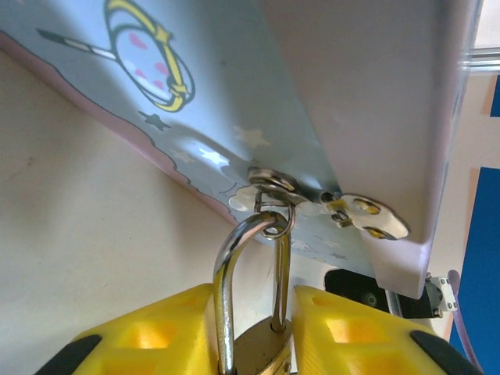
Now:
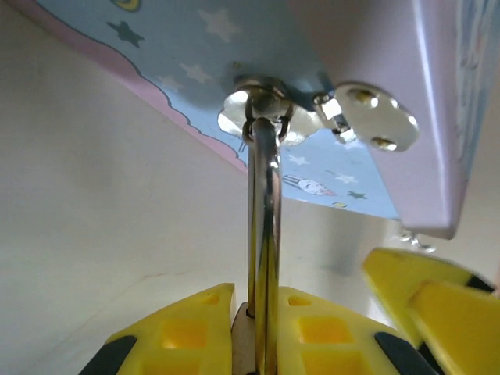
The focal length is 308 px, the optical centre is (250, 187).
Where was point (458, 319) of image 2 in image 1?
out of view
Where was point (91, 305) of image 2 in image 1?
out of view
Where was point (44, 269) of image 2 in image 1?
out of view
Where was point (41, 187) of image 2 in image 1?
out of view
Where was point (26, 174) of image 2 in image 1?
out of view
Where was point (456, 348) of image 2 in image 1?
out of view
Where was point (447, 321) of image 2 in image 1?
out of view
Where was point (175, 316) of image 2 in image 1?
on the gripper
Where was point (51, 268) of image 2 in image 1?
out of view
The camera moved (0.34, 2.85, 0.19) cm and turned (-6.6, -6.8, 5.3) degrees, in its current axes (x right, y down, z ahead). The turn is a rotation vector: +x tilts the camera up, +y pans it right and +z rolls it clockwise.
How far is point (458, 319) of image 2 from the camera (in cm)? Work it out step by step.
Match in image 1: out of view, so can't triangulate
Depth by eye ~ 11.2 cm
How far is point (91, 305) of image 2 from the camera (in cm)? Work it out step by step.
Match in image 1: out of view, so can't triangulate
Depth by eye ~ 8.5 cm
